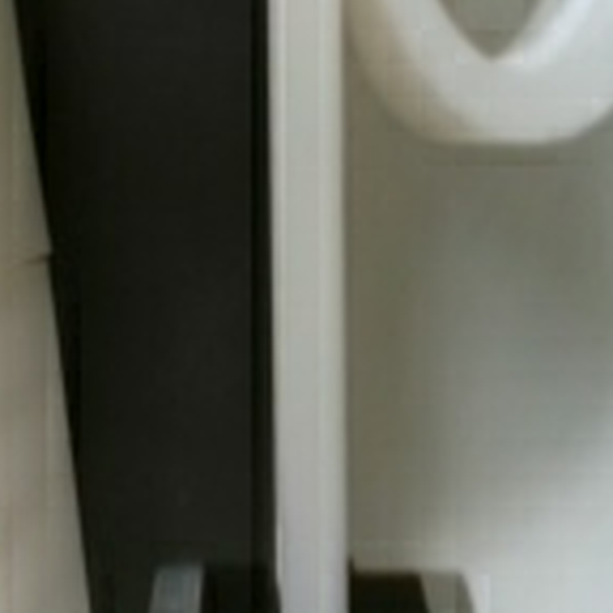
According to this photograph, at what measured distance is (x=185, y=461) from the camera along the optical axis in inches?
5.00

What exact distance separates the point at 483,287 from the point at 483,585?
22mm

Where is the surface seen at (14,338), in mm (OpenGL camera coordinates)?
(-50, -3, -111)

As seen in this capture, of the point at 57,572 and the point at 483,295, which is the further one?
the point at 57,572

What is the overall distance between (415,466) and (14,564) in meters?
0.063

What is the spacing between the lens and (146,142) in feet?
0.404

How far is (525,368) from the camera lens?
88 mm

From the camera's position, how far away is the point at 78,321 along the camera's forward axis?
0.126 metres

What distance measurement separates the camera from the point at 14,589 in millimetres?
104

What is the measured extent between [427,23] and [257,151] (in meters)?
0.058

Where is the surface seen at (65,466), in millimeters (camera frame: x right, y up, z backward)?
(-46, -17, -126)

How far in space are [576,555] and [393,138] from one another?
0.126 feet

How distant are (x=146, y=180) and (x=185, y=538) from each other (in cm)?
3.9

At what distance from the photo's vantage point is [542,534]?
0.090 m

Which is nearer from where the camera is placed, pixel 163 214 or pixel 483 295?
pixel 483 295

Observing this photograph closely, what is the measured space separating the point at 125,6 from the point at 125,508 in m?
0.054

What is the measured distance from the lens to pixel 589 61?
0.232ft

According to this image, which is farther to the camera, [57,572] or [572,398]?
[57,572]

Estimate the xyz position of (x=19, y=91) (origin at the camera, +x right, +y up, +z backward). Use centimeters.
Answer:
(-5.3, 2.3, -12.1)

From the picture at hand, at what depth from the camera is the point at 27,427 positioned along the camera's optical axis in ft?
0.371

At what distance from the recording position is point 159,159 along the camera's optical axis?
12.3 cm
